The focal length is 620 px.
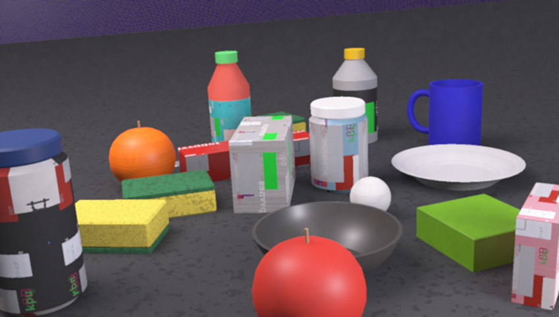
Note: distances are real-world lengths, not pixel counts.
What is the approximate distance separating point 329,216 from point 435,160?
0.27 metres

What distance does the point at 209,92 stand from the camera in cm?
85.5

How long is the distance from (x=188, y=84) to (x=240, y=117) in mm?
743

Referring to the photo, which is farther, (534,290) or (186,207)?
(186,207)

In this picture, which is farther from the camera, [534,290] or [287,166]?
[287,166]

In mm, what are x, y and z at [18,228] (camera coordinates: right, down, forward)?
(-197, 53, 470)

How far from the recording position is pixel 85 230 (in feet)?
1.97

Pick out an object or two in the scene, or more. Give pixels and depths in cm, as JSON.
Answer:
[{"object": "jar", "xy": [37, 225], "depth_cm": 47.5}, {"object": "mug", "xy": [451, 111], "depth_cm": 84.6}, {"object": "box", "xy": [470, 230], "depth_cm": 53.7}]

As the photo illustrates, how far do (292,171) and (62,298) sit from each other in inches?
13.04

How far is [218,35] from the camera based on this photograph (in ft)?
9.53

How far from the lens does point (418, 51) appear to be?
1973 mm

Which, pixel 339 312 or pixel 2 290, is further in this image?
pixel 2 290

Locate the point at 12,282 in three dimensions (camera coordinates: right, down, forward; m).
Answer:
(-0.207, 0.096, 0.482)

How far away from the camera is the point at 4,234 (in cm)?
47.1

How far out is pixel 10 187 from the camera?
46.1cm

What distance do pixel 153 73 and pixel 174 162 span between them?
106.0 cm

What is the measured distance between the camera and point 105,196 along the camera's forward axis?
2.524ft

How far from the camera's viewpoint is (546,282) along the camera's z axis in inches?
18.15
